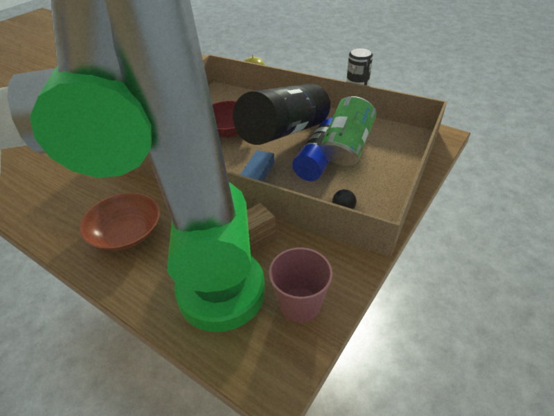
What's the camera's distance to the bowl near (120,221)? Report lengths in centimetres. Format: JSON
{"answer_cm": 73.5}
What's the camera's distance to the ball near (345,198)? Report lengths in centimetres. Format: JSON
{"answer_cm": 70.8}
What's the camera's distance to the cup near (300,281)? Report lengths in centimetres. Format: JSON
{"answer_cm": 61.5}
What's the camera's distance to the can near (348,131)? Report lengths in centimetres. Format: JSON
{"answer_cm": 72.8}
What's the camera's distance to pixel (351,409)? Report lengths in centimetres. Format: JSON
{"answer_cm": 129.9}
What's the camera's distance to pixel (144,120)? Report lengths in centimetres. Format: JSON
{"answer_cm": 36.1}
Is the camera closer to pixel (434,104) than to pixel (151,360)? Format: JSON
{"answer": true}
